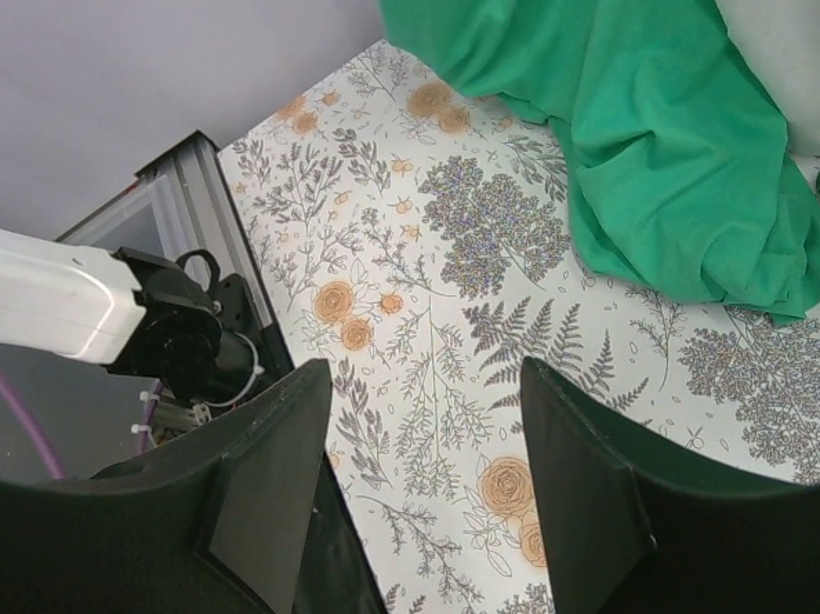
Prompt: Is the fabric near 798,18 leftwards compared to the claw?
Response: no

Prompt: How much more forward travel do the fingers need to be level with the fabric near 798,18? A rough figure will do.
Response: 0.21 m

